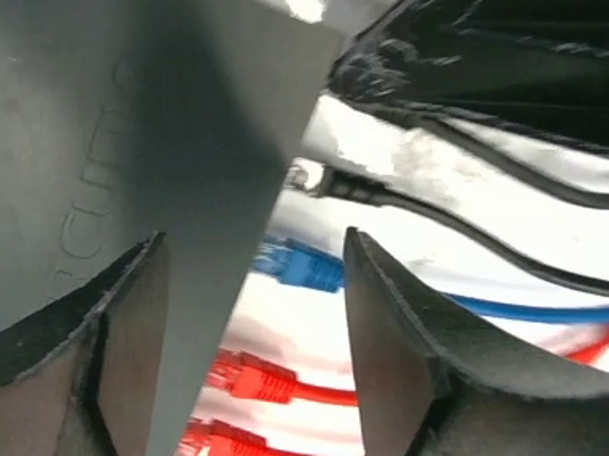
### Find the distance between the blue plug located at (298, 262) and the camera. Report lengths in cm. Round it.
around 20 centimetres

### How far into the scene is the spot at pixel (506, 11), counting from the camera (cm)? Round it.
around 14 centimetres

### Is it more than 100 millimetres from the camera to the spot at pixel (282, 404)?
yes

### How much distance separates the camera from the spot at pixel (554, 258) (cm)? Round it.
around 24 centimetres

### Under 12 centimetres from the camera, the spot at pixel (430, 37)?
no

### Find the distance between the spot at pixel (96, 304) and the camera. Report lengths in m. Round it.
around 0.10 metres

